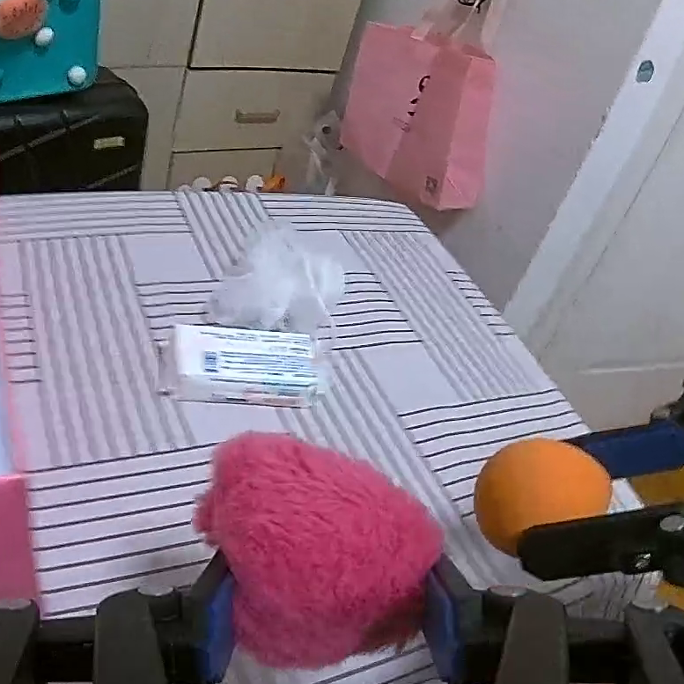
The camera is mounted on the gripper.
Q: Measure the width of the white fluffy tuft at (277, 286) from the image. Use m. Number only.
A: 0.067
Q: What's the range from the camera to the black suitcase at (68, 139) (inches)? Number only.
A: 33.8
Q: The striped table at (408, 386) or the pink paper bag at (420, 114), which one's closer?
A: striped table
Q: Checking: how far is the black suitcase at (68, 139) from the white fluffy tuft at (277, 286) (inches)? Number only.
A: 26.6
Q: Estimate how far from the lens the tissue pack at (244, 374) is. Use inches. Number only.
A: 13.8
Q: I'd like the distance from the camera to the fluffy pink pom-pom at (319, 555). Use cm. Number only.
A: 13.0
